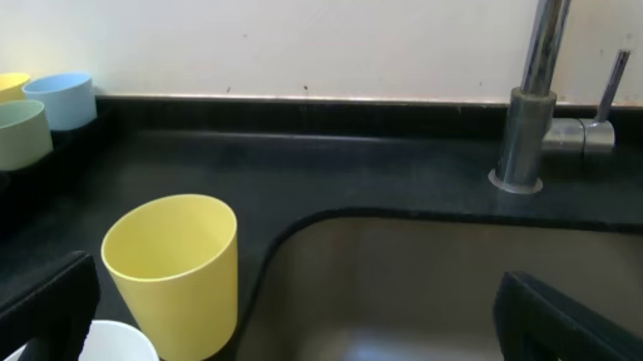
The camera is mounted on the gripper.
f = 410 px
How much does the wrist need to advance for the fingertips to be even with the green cup at 4,129? (Unit: meters)
~0.279 m
What's the lateral misalignment of the green cup at 4,129 relative to the jaws? (Unit: meters)
left by 0.293 m
